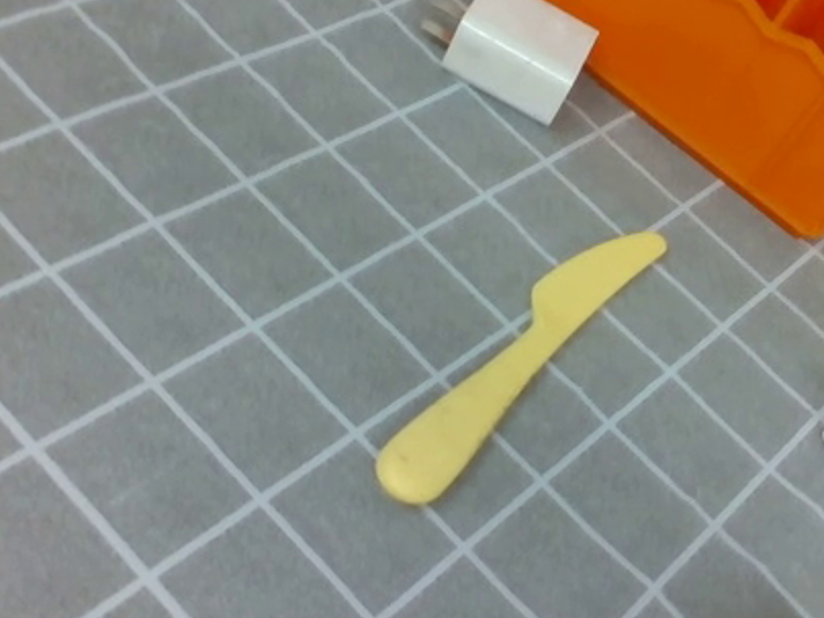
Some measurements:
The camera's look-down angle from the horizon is 47 degrees.
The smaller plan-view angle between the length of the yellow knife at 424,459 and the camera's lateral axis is 53 degrees.
